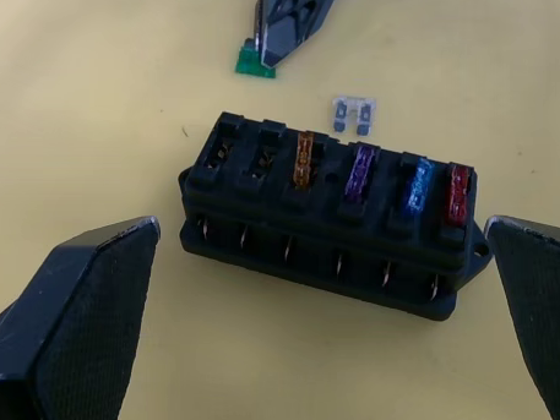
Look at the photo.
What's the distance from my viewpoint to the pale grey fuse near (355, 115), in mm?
About 197 mm.
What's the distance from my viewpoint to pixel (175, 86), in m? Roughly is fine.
About 0.21 m.
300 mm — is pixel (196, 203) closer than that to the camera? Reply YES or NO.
YES.
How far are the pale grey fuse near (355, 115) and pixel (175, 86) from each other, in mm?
About 79 mm.
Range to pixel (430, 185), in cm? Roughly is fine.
About 15 cm.
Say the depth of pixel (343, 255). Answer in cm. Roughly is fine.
About 15 cm.
